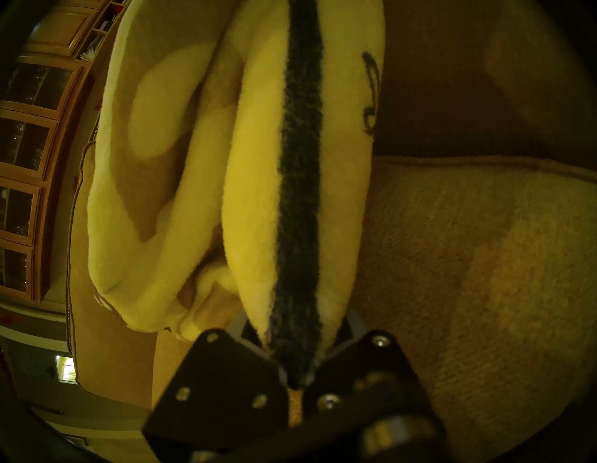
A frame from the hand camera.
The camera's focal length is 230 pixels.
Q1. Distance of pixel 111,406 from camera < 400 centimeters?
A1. yes

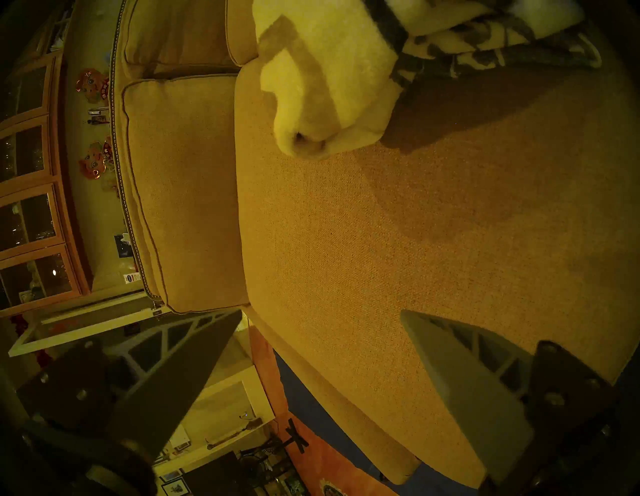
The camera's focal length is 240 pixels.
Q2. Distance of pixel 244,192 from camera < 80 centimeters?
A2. yes

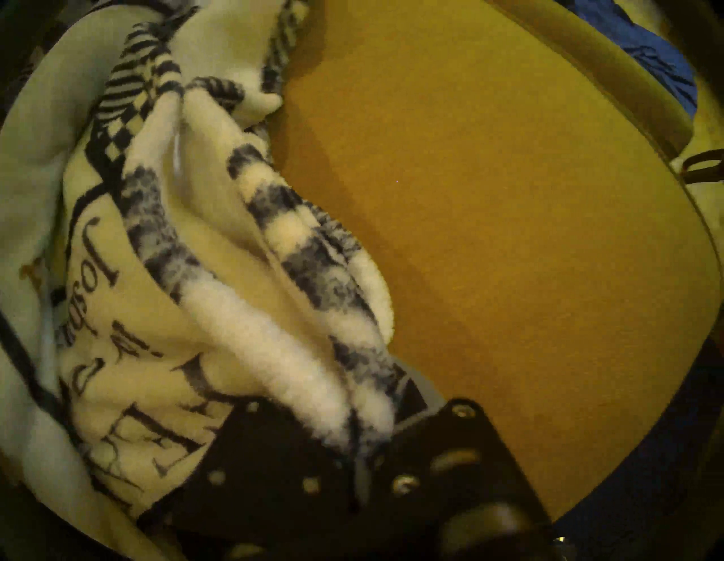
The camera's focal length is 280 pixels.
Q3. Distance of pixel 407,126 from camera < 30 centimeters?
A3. yes

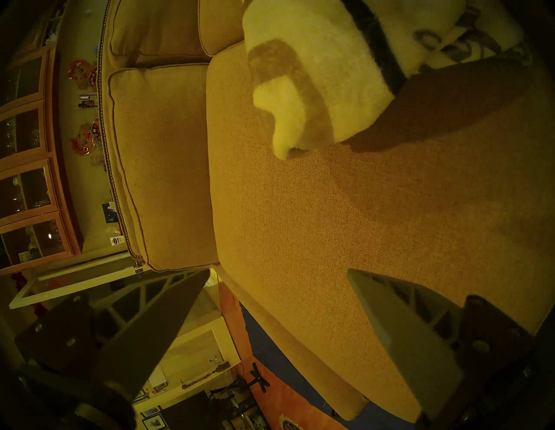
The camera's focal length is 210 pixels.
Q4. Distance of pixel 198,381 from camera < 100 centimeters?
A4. no

